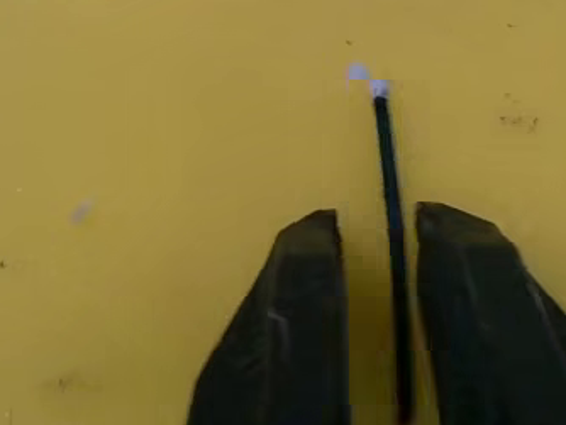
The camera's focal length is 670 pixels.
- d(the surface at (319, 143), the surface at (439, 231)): 32 mm
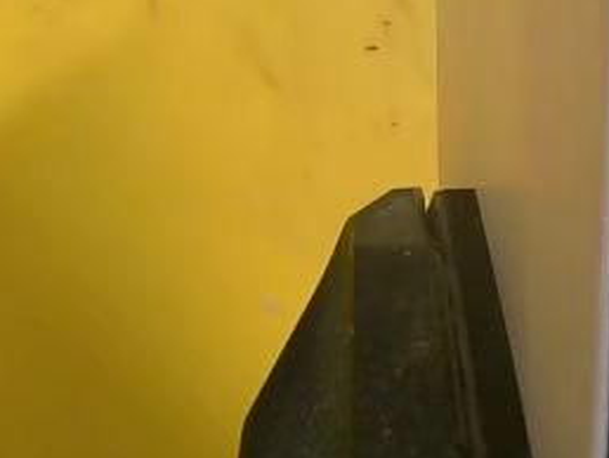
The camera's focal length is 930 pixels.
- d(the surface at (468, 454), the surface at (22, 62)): 125 mm
